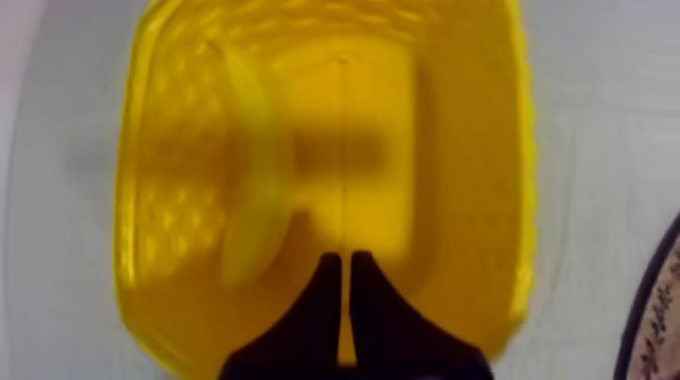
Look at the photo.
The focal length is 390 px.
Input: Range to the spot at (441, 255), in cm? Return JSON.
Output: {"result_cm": 23.6}
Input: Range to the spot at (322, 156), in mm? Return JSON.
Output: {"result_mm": 261}
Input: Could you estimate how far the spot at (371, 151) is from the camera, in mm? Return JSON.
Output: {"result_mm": 258}
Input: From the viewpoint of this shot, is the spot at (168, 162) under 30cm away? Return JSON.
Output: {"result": true}
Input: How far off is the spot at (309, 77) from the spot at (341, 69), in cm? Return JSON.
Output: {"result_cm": 2.3}
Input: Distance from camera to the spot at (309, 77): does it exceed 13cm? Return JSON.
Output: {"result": true}
